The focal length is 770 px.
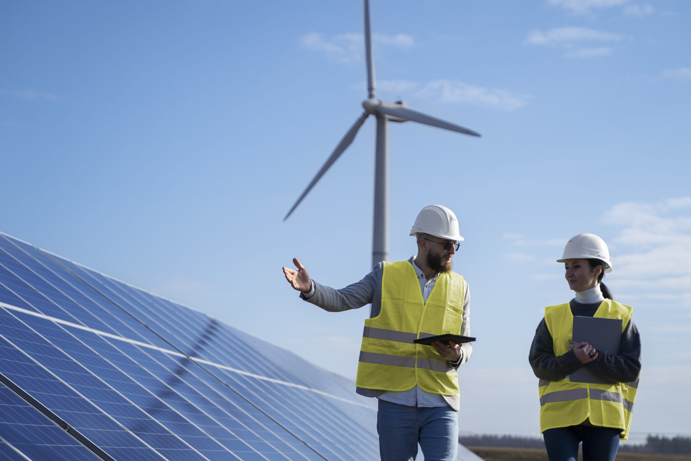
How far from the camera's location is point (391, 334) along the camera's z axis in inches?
257

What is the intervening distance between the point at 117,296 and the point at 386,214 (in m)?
12.3

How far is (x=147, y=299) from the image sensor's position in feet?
65.6

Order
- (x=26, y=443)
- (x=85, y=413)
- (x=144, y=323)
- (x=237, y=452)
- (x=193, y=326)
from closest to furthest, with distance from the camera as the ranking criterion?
(x=26, y=443), (x=85, y=413), (x=237, y=452), (x=144, y=323), (x=193, y=326)

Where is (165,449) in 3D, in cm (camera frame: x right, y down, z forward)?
(-228, 277, 982)

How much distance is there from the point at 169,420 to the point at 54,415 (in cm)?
250

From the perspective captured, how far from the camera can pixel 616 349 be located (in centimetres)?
671

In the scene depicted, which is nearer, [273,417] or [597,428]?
[597,428]

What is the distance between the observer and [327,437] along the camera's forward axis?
17.0 metres

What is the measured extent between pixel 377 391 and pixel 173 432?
17.0 feet

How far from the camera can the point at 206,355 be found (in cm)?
1732

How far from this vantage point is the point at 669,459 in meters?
44.8

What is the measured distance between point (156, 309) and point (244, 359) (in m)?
2.67

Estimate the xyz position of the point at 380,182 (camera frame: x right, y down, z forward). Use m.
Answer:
(1.28, -1.74, 28.20)

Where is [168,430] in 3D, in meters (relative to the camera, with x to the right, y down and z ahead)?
(-2.42, 2.74, 10.62)

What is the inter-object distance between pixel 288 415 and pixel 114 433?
291 inches

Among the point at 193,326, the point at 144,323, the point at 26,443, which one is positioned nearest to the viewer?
the point at 26,443

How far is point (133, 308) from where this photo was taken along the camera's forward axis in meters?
17.2

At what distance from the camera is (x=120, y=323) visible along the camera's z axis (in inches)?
585

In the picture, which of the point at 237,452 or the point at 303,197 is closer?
the point at 237,452

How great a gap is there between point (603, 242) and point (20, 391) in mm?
6538

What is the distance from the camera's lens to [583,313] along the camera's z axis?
6.92m

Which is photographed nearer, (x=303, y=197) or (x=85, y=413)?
(x=85, y=413)
